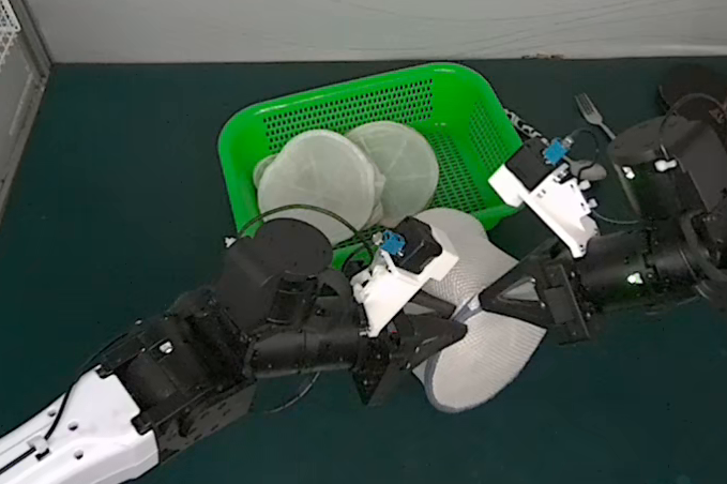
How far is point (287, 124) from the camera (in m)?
1.079
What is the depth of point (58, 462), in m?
0.469
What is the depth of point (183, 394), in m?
0.506
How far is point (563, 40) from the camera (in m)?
1.260
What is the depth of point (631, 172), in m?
0.530
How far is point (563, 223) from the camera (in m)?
0.595
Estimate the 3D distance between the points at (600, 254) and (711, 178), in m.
0.106
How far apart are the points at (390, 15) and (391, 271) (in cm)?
67.6
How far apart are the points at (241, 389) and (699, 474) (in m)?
0.560
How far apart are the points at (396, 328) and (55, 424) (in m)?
0.247
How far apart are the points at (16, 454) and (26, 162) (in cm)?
73.6
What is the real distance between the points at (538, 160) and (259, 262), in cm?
22.6
